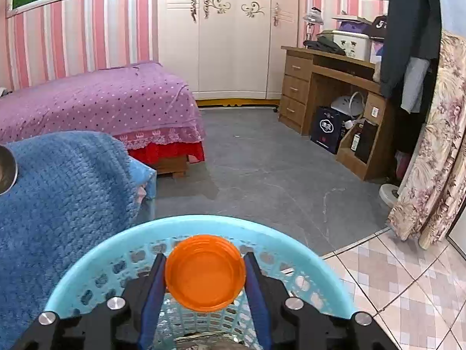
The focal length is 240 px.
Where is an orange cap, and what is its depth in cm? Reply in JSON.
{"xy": [205, 271], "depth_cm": 11.0}
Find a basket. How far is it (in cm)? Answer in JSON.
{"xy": [75, 283], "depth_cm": 17.2}
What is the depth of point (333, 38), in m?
1.468
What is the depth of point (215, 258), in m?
0.112
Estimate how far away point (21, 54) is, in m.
1.859
